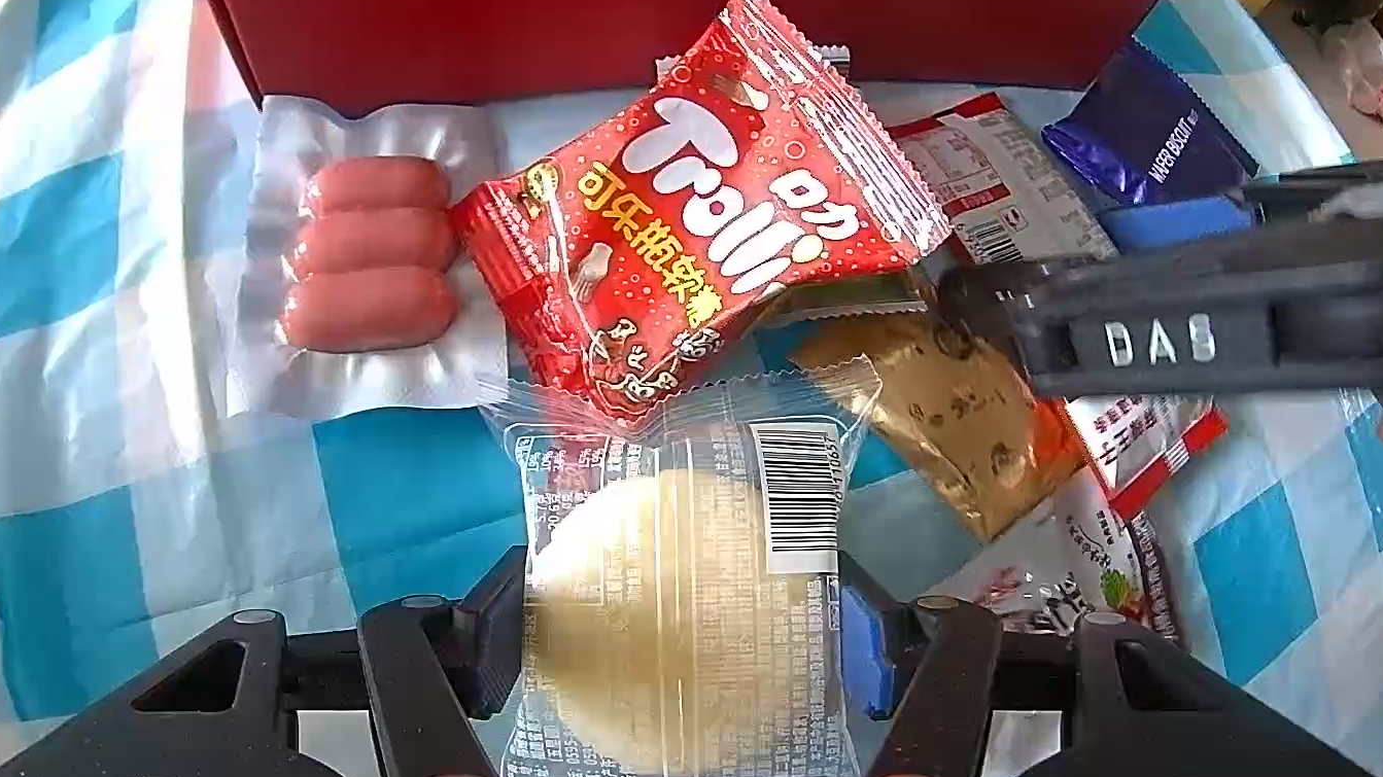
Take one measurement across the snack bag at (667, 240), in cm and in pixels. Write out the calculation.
Real size ≈ 9.7 cm
Edges: (521, 347), (860, 99)
Size in the image = √((860 − 521)² + (347 − 99)²) = 420 px
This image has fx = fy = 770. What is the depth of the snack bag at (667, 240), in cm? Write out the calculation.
Depth = focal length × real size ÷ size in the image = 770 × 9.7 ÷ 420 = 17.8 cm
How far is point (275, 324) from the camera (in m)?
0.174
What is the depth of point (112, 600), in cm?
15.1
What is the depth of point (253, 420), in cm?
17.1
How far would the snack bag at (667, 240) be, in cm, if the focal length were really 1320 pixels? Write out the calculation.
Depth = focal length × real size ÷ size in the image = 1320 × 9.7 ÷ 420 = 30.5 cm
